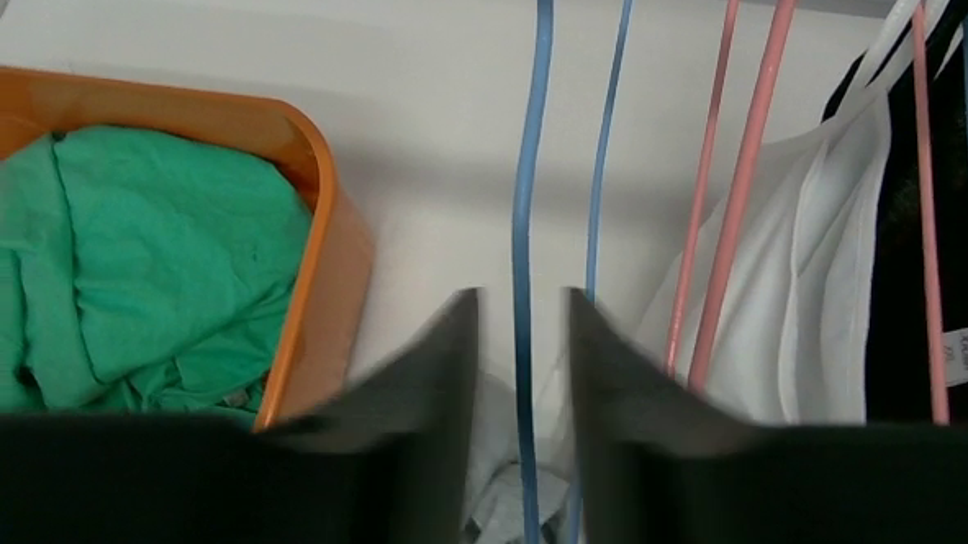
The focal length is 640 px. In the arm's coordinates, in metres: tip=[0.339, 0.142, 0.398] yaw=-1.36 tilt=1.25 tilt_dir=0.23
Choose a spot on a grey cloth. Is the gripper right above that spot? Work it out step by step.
Grey cloth: at (493, 534)
Spot straight below the gripper: (559, 426)
Offset right in the picture: about -0.045 m
Offset up in the picture: about -0.074 m
Picture right, in the arm's axes = (cos(yaw), sin(yaw)) = (cos(-1.36), sin(-1.36)) = (0.209, -0.978)
Picture up, in the arm's axes = (-sin(yaw), cos(yaw)) = (0.978, 0.209)
Move = offset right * picture right + offset up * picture up = -0.045 * (0.209, -0.978) + (-0.074) * (0.978, 0.209) = (-0.082, 0.029) m
Goal = tip + move = (0.339, 0.142) + (-0.082, 0.029) = (0.257, 0.171) m
Length of the move = sqrt((-0.082)^2 + 0.029^2) = 0.087 m
Lined up (within 0.02 m)? 0.087 >= 0.02, so no
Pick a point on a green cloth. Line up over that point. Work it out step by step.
Green cloth: at (151, 246)
Spot straight below the gripper: (559, 426)
Offset right in the picture: about -0.300 m
Offset up in the picture: about 0.124 m
Picture right, in the arm's axes = (cos(yaw), sin(yaw)) = (cos(-1.36), sin(-1.36)) = (0.209, -0.978)
Picture up, in the arm's axes = (-sin(yaw), cos(yaw)) = (0.978, 0.209)
Move = offset right * picture right + offset up * picture up = -0.300 * (0.209, -0.978) + 0.124 * (0.978, 0.209) = (0.059, 0.319) m
Goal = tip + move = (0.339, 0.142) + (0.059, 0.319) = (0.398, 0.461) m
Length of the move = sqrt(0.059^2 + 0.319^2) = 0.324 m
Already lined up (within 0.02 m)? 0.324 >= 0.02, so no
